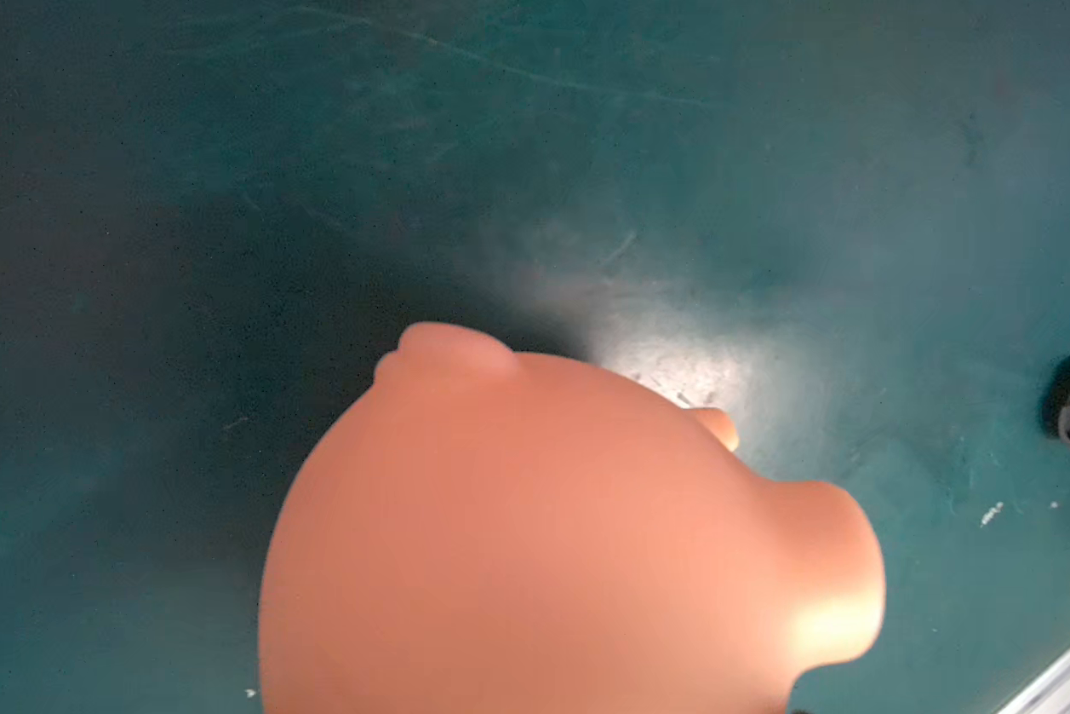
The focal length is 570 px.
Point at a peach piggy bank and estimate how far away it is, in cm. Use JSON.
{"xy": [552, 604], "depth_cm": 8.2}
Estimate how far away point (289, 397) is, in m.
0.15
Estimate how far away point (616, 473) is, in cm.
8.8
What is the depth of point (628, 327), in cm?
17.2
